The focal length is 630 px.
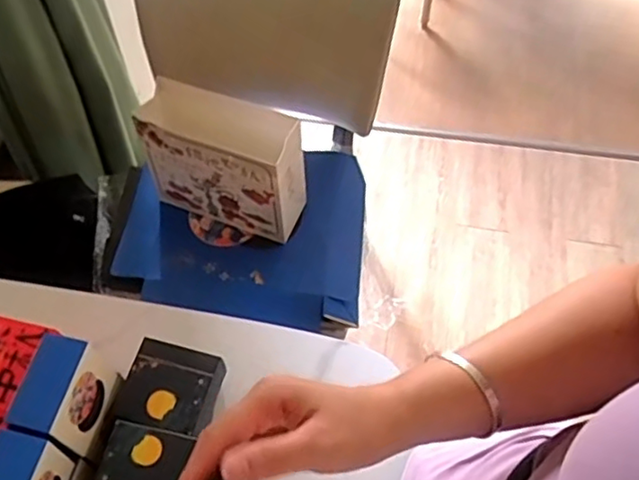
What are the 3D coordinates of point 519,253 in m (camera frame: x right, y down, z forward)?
(0.501, 0.036, 1.615)

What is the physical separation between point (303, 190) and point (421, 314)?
61.6 centimetres

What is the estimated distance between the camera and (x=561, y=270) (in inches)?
63.27

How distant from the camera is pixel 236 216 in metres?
1.092

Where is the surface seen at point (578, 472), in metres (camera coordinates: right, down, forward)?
(0.122, 0.110, 0.305)

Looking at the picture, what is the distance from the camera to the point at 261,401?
0.357 metres

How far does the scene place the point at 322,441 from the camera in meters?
0.342

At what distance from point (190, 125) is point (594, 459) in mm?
849

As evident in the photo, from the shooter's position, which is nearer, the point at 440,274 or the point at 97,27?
the point at 97,27

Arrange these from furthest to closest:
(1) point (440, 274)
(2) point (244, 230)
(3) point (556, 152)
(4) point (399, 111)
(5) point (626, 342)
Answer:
(4) point (399, 111), (3) point (556, 152), (1) point (440, 274), (2) point (244, 230), (5) point (626, 342)

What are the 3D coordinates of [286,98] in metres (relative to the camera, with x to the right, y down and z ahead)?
(-0.065, -0.273, 1.216)

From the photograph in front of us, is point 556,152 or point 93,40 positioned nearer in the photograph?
point 93,40

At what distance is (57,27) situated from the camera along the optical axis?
1298 mm

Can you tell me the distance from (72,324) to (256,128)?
1.443ft

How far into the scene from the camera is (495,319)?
156.8cm

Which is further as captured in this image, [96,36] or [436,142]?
[436,142]

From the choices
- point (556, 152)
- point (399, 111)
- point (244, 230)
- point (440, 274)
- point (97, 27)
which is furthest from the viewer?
point (399, 111)

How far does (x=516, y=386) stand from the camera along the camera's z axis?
1.402 ft

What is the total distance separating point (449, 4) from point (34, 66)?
1327 millimetres

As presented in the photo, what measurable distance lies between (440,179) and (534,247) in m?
0.297

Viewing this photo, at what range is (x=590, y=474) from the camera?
295 millimetres

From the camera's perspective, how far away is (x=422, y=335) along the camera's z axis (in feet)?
5.000

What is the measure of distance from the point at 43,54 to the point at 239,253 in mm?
651
